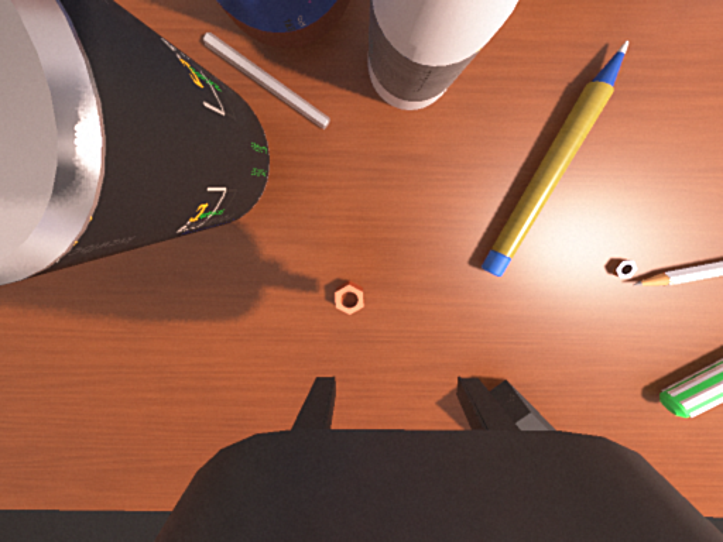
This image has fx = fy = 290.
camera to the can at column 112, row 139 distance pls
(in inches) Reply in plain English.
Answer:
Measured from the camera, the can at column 112, row 139 is 2.2 in away.
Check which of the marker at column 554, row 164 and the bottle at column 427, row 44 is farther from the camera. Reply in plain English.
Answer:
From the camera's viewpoint, the farther of the marker at column 554, row 164 and the bottle at column 427, row 44 is the marker.
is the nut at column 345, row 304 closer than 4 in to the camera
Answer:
Nope.
